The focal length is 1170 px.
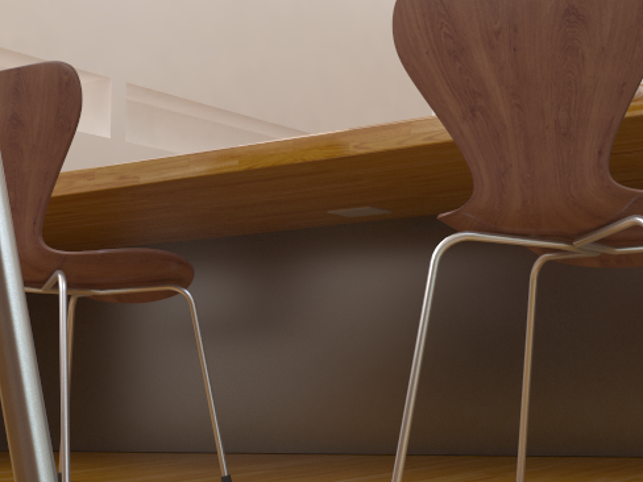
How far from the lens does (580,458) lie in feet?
7.96

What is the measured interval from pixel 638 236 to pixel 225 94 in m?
4.30

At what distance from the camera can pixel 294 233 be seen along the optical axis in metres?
2.99

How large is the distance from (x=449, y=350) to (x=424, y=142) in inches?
34.7

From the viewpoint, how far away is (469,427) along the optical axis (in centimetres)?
265

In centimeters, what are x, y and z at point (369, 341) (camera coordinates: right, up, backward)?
(12, -24, -283)

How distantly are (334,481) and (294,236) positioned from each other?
0.99 m

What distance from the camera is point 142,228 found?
9.65ft

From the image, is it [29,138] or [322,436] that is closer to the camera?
[29,138]

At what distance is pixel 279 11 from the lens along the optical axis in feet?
19.9

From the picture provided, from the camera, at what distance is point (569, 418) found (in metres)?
2.50

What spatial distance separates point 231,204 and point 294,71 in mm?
3651

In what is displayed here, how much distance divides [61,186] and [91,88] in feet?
9.17

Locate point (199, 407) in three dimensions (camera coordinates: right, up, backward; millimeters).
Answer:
(-313, -433, -3119)

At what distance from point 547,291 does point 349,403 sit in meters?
0.59

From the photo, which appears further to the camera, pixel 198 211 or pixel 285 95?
pixel 285 95

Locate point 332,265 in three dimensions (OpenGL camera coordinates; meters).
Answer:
(0.03, -0.06, -2.91)

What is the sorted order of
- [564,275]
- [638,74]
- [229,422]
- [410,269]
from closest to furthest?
[638,74]
[564,275]
[410,269]
[229,422]

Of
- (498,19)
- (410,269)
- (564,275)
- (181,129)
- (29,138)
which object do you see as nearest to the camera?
(498,19)

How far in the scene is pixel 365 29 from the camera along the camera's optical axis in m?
6.72

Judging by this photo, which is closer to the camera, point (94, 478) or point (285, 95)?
point (94, 478)

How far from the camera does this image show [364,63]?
6677 mm

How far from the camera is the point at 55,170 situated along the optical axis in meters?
1.90
